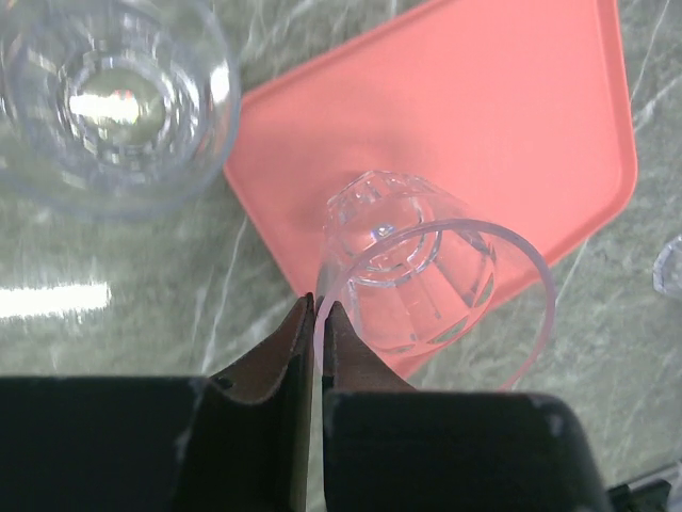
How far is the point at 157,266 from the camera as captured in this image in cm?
23.4

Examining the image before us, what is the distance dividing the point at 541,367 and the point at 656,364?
19.6 cm

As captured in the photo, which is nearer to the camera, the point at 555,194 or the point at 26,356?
the point at 26,356

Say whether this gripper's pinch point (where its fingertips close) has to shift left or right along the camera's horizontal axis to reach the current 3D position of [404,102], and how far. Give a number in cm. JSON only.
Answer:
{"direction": "right", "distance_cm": 4.7}

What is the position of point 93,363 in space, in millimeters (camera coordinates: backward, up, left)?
(-233, -59, 139)

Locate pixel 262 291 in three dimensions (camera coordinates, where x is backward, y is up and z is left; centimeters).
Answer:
(-26.2, -2.1, 4.8)

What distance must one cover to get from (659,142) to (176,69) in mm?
413

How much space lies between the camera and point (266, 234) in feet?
0.820

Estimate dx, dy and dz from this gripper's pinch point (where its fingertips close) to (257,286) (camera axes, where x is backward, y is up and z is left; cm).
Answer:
(-11.1, 0.0, 4.5)

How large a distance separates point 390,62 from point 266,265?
0.479 ft

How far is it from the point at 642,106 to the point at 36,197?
1.484 feet

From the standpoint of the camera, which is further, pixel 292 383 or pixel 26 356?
pixel 26 356

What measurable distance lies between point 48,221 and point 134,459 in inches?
8.79

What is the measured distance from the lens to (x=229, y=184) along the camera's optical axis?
9.07 inches

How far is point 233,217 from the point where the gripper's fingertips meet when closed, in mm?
117

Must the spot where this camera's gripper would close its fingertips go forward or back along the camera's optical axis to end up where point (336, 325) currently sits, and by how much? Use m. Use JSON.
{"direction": "back", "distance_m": 0.036}

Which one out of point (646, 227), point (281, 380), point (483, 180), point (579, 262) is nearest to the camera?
point (281, 380)

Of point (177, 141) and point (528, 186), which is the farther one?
point (528, 186)

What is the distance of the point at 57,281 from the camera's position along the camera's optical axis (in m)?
0.216

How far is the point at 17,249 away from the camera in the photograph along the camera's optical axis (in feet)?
0.673

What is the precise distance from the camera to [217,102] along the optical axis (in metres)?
0.224

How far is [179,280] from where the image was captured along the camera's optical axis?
0.241m

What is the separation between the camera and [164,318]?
0.242 metres

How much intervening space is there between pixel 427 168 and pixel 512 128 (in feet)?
0.253

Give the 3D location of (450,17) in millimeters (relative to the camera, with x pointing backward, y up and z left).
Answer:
(-263, 153, -70)

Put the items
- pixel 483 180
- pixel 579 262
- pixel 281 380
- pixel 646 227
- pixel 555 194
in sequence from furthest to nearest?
pixel 646 227
pixel 579 262
pixel 555 194
pixel 483 180
pixel 281 380

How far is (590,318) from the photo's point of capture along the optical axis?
0.406 metres
